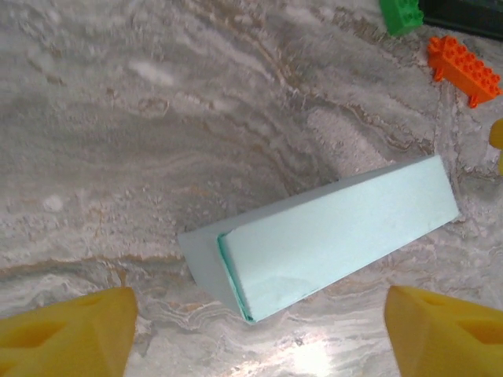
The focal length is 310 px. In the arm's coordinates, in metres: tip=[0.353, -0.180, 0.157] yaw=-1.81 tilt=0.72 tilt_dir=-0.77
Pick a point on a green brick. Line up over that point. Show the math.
Green brick: pixel (402, 15)
Where the gripper would land: (180, 267)
Gap right in the image ≈ 0.216 m
Gap up in the image ≈ 0.250 m
Image right, in the arm's axes = (cos(yaw), sin(yaw)) = (cos(-1.81), sin(-1.81)) = (-0.237, -0.972)
Image up, in the arm's axes = (-sin(yaw), cos(yaw)) = (0.972, -0.237)
Move = gap right × image right + gap up × image up = 0.216 × (-0.237, -0.972) + 0.250 × (0.972, -0.237) = (0.192, -0.269) m
New position = tip + move = (0.353, -0.180) + (0.192, -0.269) = (0.545, -0.449) m
Distance to move = √(0.192² + (-0.269)²) = 0.330 m
Lined up already (within 0.02 m)? 0.330 ≥ 0.02, so no
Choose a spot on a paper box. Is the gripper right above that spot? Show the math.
Paper box: pixel (261, 259)
Where the gripper would land: (180, 267)
Gap right in the image ≈ 0.018 m
Gap up in the image ≈ 0.011 m
Image right, in the arm's axes = (cos(yaw), sin(yaw)) = (cos(-1.81), sin(-1.81)) = (-0.237, -0.972)
Image up, in the arm's axes = (-sin(yaw), cos(yaw)) = (0.972, -0.237)
Move = gap right × image right + gap up × image up = 0.018 × (-0.237, -0.972) + 0.011 × (0.972, -0.237) = (0.006, -0.020) m
New position = tip + move = (0.353, -0.180) + (0.006, -0.020) = (0.359, -0.200) m
Distance to move = √(0.006² + (-0.020)²) = 0.021 m
Lined up (within 0.02 m)? 0.021 ≥ 0.02, so no
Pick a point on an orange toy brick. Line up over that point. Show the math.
Orange toy brick: pixel (453, 63)
Where the gripper would land: (180, 267)
Gap right in the image ≈ 0.292 m
Gap up in the image ≈ 0.214 m
Image right, in the arm's axes = (cos(yaw), sin(yaw)) = (cos(-1.81), sin(-1.81)) = (-0.237, -0.972)
Image up, in the arm's axes = (-sin(yaw), cos(yaw)) = (0.972, -0.237)
Move = gap right × image right + gap up × image up = 0.292 × (-0.237, -0.972) + 0.214 × (0.972, -0.237) = (0.139, -0.335) m
New position = tip + move = (0.353, -0.180) + (0.139, -0.335) = (0.492, -0.515) m
Distance to move = √(0.139² + (-0.335)²) = 0.363 m
Lined up already (within 0.02 m)? 0.363 ≥ 0.02, so no
